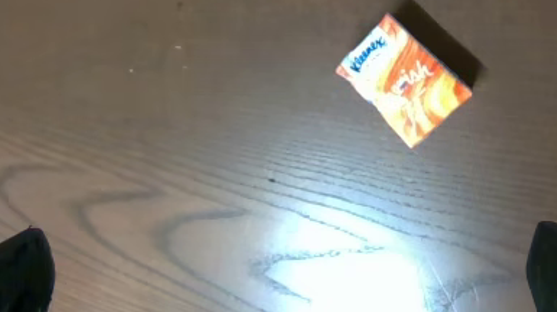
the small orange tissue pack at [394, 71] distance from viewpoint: 29.5 cm.
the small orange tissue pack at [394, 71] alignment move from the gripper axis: 6.9 cm right, 3.7 cm down.
